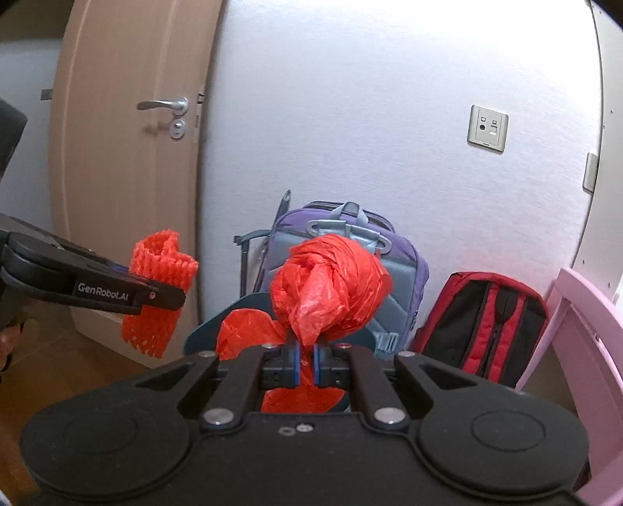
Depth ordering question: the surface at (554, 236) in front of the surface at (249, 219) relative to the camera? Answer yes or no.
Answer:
Yes
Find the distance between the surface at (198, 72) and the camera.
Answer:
In camera coordinates, the surface at (198, 72) has a depth of 58.2 centimetres.
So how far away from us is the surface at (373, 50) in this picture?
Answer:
The surface at (373, 50) sits 50.3 centimetres from the camera.
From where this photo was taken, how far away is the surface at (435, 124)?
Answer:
The surface at (435, 124) lies at roughly 50.9 centimetres from the camera.
